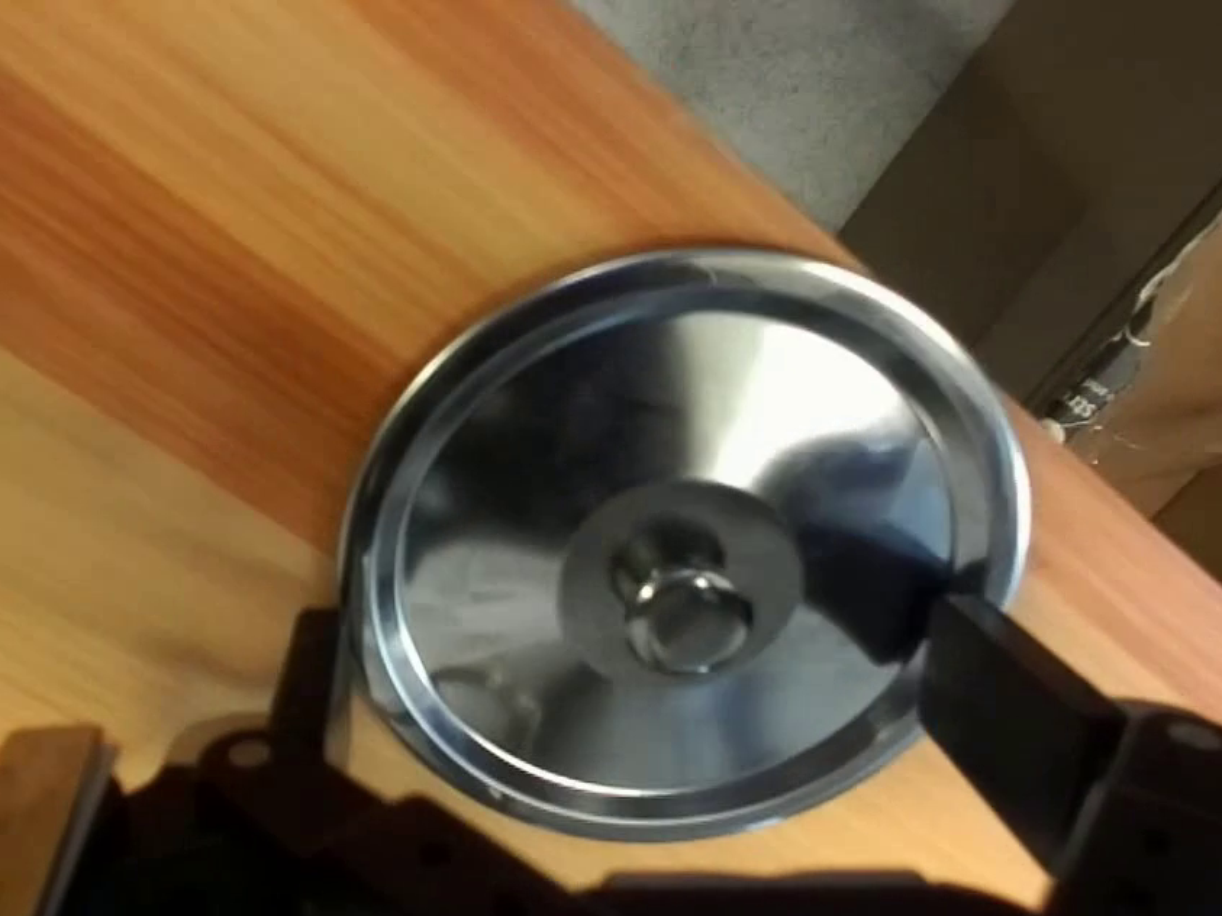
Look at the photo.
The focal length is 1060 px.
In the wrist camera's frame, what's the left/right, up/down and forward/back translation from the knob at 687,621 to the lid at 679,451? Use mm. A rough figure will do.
Left by 2 millimeters / up by 25 millimeters / back by 4 millimeters.
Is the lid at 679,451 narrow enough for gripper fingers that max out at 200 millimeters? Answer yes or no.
Yes.
